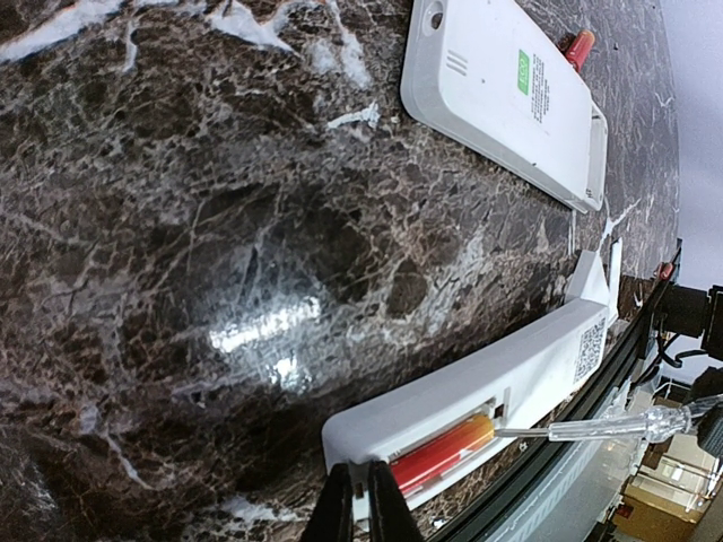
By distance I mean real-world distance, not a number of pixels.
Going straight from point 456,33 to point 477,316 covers 9.5 cm.
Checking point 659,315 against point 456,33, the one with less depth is point 456,33.
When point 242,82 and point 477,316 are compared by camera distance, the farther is point 477,316.
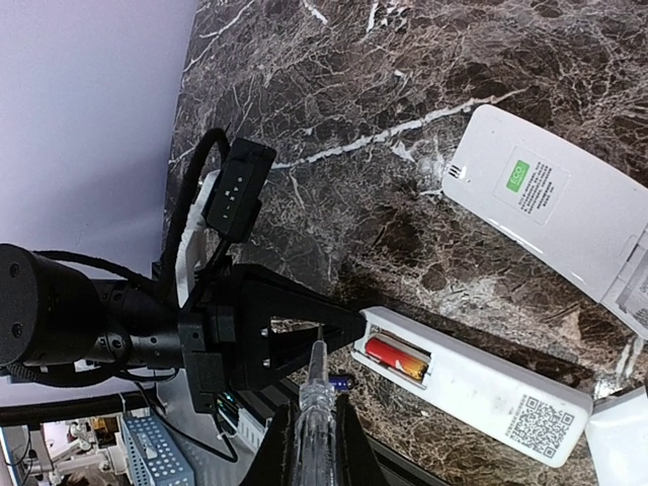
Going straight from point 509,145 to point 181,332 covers 18.1 cm.
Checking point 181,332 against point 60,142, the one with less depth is point 181,332.
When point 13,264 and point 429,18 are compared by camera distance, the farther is point 429,18.
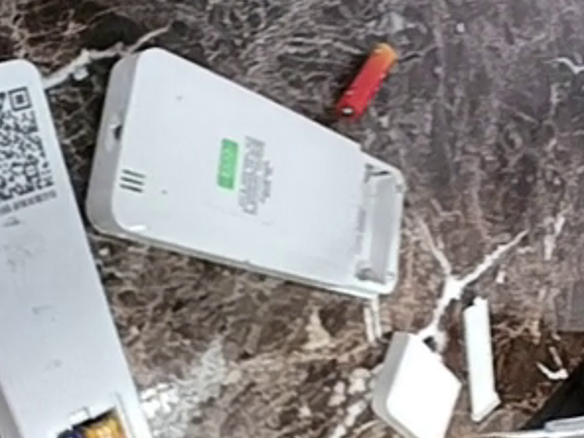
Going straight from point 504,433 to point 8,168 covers 33.0 cm.
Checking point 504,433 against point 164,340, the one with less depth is point 164,340.
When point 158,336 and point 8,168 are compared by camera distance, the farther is point 158,336.
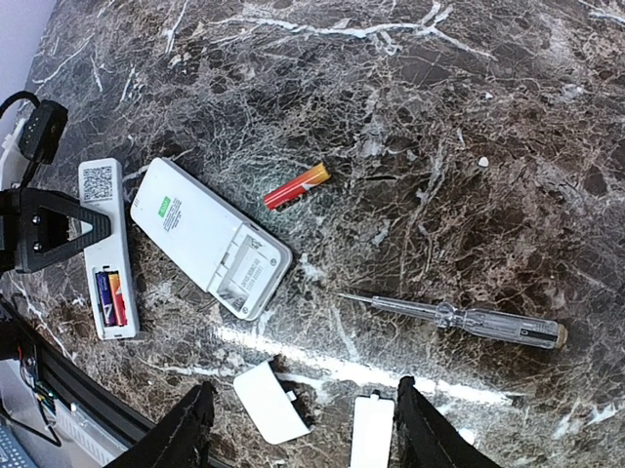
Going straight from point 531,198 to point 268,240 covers 15.2 cm.
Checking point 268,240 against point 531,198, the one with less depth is point 531,198.
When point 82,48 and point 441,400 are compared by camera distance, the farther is point 82,48.
